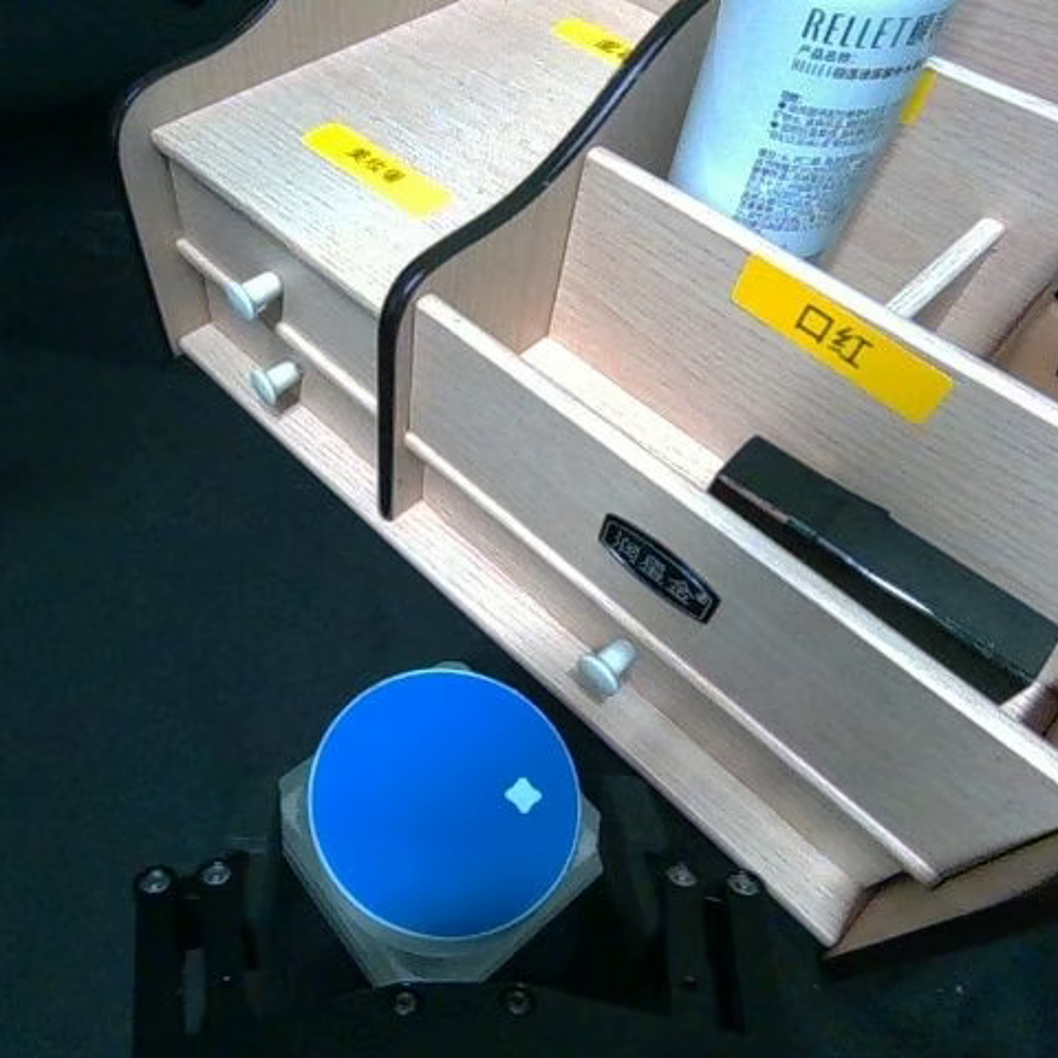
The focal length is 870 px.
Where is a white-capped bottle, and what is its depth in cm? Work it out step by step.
Position in the image: (807, 82)
Opposite edges: (711, 49), (890, 134)
Size in the image = √((890 − 711)² + (134 − 49)²) = 198 px
Physical size ≈ 4.2 cm
Distance from the camera = focal length × physical size ÷ size in the image = 870 × 4.2 ÷ 198 = 18.5 cm
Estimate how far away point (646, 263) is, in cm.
21.3
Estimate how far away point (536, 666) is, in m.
0.240
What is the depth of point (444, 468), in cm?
23.1
